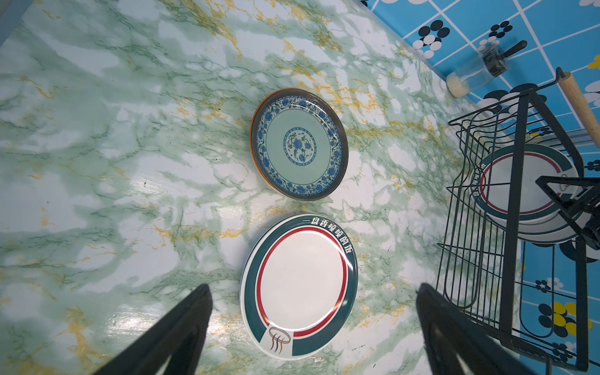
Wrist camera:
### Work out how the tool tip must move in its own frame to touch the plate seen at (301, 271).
Move 13 mm left, 178 mm down and 162 mm forward.

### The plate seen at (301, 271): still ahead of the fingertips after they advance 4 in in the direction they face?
yes

